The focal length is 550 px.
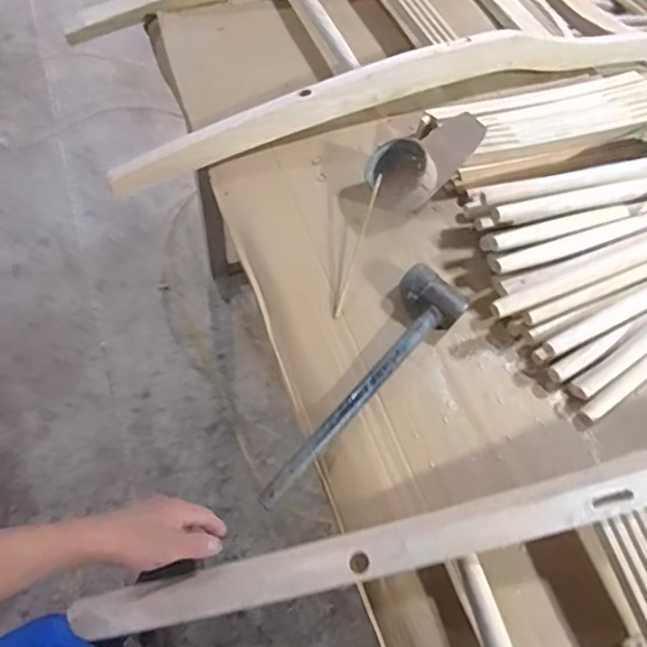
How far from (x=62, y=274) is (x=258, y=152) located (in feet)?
3.348

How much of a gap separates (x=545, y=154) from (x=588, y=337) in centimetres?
27.4

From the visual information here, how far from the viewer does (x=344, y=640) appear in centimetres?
122.5

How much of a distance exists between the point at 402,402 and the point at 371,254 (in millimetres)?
194

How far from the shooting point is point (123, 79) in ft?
6.048

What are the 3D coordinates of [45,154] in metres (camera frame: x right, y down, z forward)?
(-0.880, -0.535, 1.678)

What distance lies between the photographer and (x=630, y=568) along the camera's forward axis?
0.530 meters

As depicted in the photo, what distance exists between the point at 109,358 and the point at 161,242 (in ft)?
1.229

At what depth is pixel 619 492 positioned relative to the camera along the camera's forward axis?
52.2 cm

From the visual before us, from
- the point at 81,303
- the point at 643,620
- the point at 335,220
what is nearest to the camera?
the point at 643,620

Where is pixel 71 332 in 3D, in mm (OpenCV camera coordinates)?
(-689, 24, 1467)

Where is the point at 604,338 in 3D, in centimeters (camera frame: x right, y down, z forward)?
(31.8, 1.7, 64.9)

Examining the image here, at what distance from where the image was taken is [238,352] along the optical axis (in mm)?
1485

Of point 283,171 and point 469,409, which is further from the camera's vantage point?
point 283,171

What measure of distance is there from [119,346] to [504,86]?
1122 mm

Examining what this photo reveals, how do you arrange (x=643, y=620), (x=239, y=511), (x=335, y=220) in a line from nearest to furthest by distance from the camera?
(x=643, y=620)
(x=335, y=220)
(x=239, y=511)

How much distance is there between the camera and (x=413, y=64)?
78.2 cm

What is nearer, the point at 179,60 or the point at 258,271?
the point at 258,271

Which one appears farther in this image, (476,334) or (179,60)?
(179,60)

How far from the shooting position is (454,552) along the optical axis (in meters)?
0.516

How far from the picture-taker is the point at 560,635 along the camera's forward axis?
0.537m

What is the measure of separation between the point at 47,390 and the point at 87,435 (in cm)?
16.9

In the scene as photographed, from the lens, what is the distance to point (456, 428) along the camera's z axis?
24.32 inches
